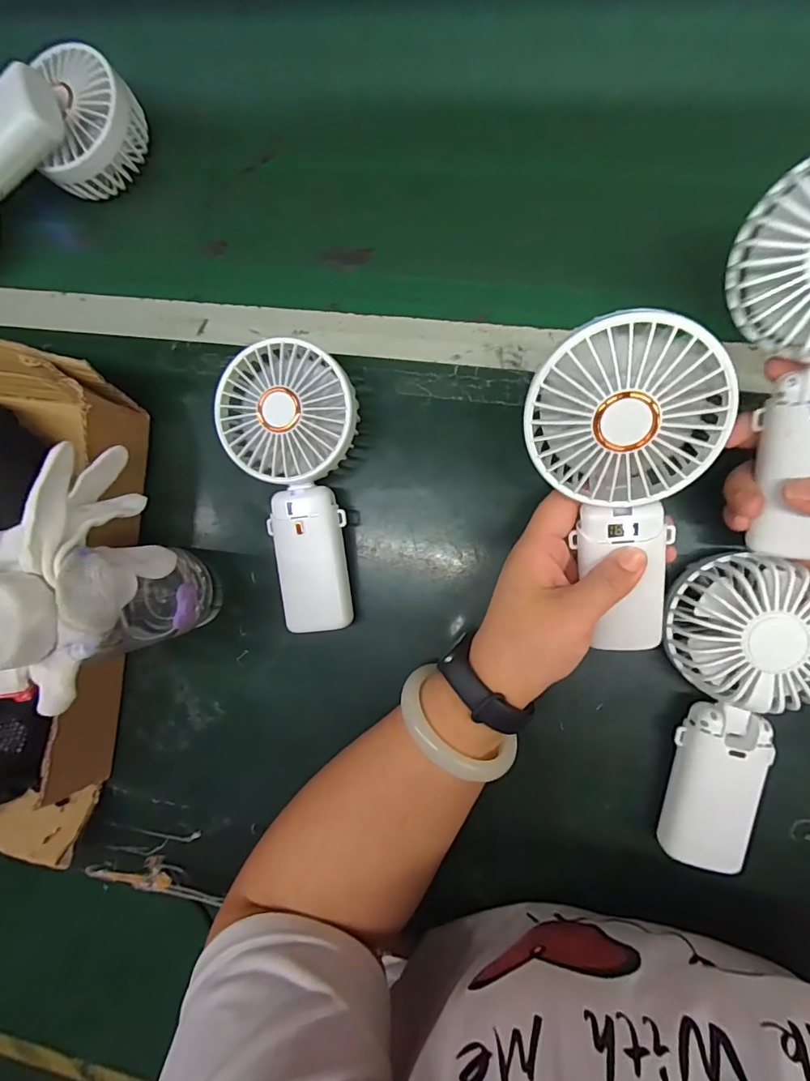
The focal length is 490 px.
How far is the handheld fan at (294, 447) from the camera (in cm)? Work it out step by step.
Edge pixels: (288, 338), (288, 631)
Physical span: about 19.4 cm
Span in the image = 631 - 338 = 293 px
Depth = focal length * physical span / span in the image = 490 * 19.4 / 293 = 32.4 cm
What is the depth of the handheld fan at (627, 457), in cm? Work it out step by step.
Edge pixels: (700, 324), (592, 646)
Physical span: about 17.6 cm
Span in the image = sqrt((700 - 592)^2 + (646 - 324)^2) = 340 px
Depth = focal length * physical span / span in the image = 490 * 17.6 / 340 = 25.4 cm
